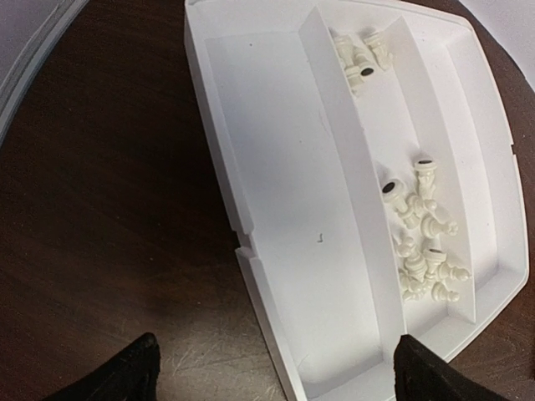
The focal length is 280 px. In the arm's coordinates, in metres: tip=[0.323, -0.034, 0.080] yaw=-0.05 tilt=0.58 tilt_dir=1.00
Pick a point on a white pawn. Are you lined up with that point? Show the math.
White pawn: pixel (439, 292)
Where the gripper would land: (240, 304)
Error right in the image: about 0.161 m
Error up in the image: about -0.009 m (as if seen from straight overhead; perspective puts the point's pixel above the landing spot)
Image right, in the arm's axes = (cos(yaw), sin(yaw)) = (cos(-0.05), sin(-0.05)) = (0.999, -0.050)
Image up, in the arm's axes = (-sin(yaw), cos(yaw)) = (0.050, 0.999)
Move = error right * image right + error up * image up = 0.161 * (0.999, -0.050) + (-0.009) * (0.050, 0.999) = (0.160, -0.017) m
New position = tip + move = (0.323, -0.034) + (0.160, -0.017) = (0.483, -0.051) m
Length of the move = sqrt(0.160^2 + (-0.017)^2) = 0.161 m
Lined up (within 0.02 m)? 0.161 >= 0.02, so no
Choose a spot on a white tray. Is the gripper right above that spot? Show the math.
White tray: pixel (305, 154)
Where the gripper would land: (240, 304)
Error right in the image: about 0.038 m
Error up in the image: about 0.093 m
Image right, in the arm's axes = (cos(yaw), sin(yaw)) = (cos(-0.05), sin(-0.05)) = (0.999, -0.050)
Image up, in the arm's axes = (-sin(yaw), cos(yaw)) = (0.050, 0.999)
Move = error right * image right + error up * image up = 0.038 * (0.999, -0.050) + 0.093 * (0.050, 0.999) = (0.043, 0.091) m
New position = tip + move = (0.323, -0.034) + (0.043, 0.091) = (0.366, 0.057) m
Length of the move = sqrt(0.043^2 + 0.091^2) = 0.101 m
Lined up (within 0.02 m)? 0.101 >= 0.02, so no
